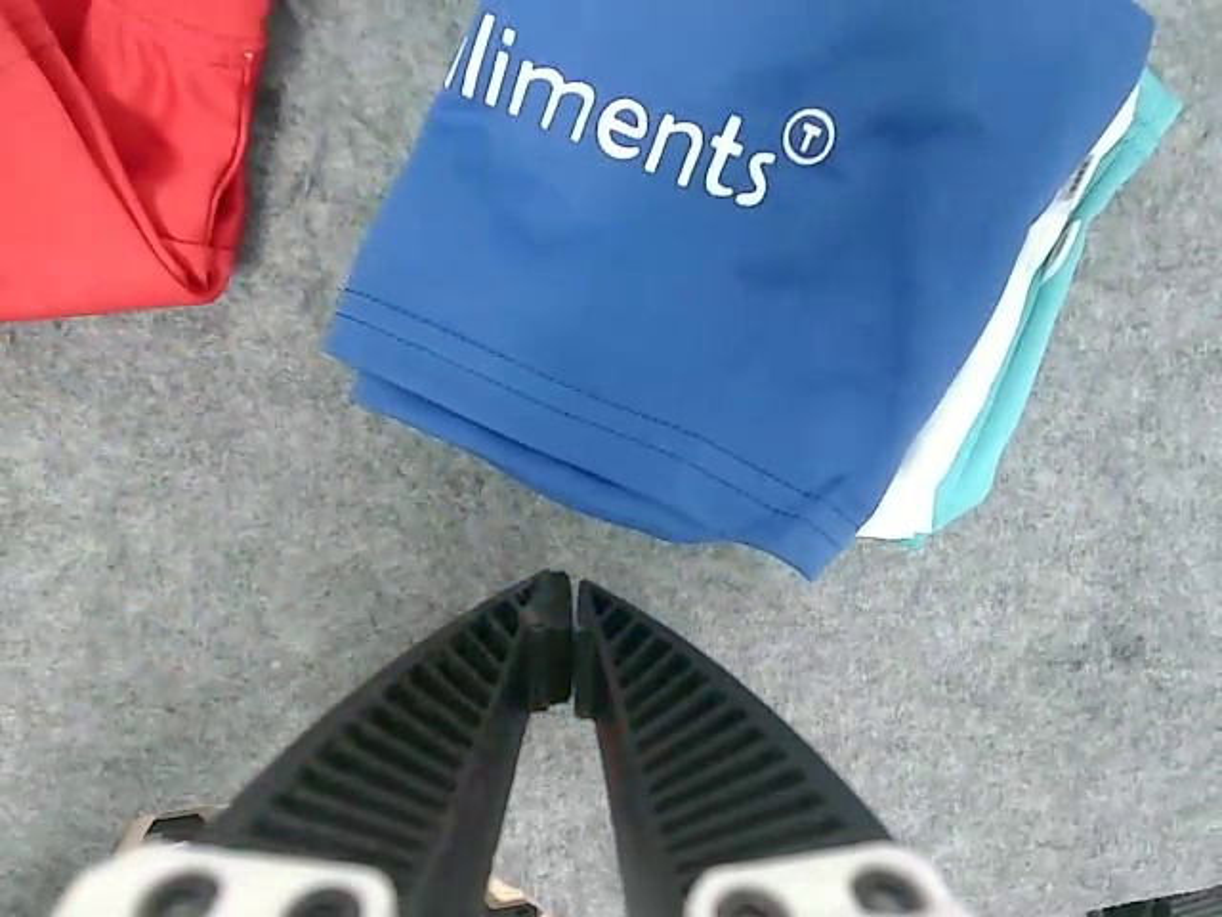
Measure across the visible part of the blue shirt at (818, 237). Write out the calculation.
Physical span: about 17.5 cm
Endpoints: (451, 60), (1047, 349)
Apparent span = sqrt((1047 - 451)^2 + (349 - 60)^2) = 662 px
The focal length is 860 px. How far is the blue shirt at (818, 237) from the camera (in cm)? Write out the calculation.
Distance from the camera = focal length * physical span / apparent span = 860 * 17.5 / 662 = 22.7 cm
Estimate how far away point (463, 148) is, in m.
0.212
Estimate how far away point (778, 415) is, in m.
0.205
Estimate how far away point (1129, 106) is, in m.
0.205
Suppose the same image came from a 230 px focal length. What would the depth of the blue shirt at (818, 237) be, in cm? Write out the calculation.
Distance from the camera = focal length * physical span / apparent span = 230 * 17.5 / 662 = 6.1 cm
